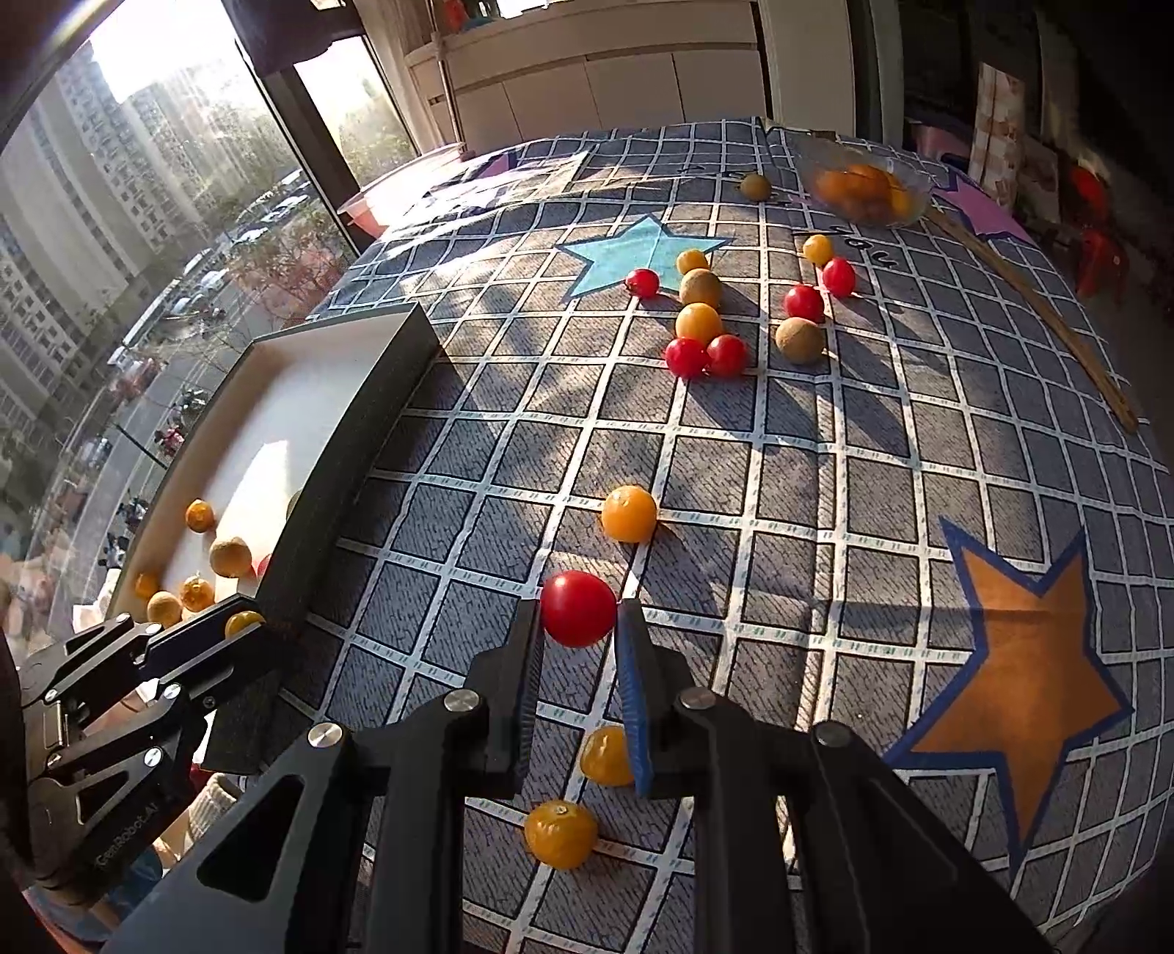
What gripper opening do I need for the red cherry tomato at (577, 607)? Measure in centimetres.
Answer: Just about 2.1 centimeters.
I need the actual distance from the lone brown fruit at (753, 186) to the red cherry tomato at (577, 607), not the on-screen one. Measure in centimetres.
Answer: About 37.0 centimeters, straight-line.
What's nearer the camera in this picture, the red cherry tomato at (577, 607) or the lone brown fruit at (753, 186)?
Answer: It looks like the red cherry tomato is nearer.
